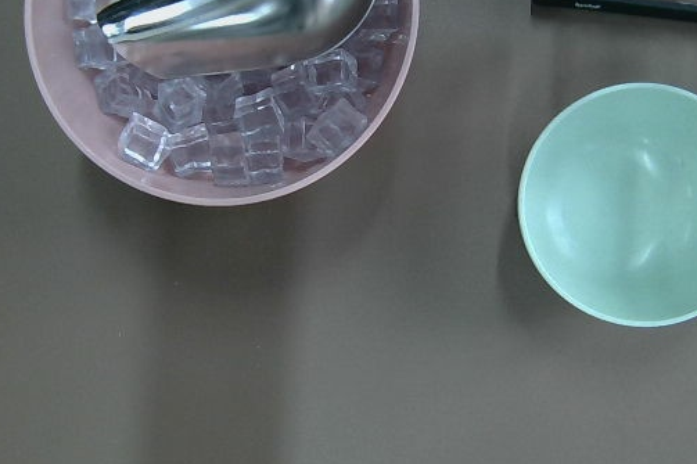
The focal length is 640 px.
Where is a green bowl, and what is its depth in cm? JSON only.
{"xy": [642, 195], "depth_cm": 40.3}
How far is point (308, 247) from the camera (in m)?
0.417
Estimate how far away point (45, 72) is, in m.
0.333
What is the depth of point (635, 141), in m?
0.397
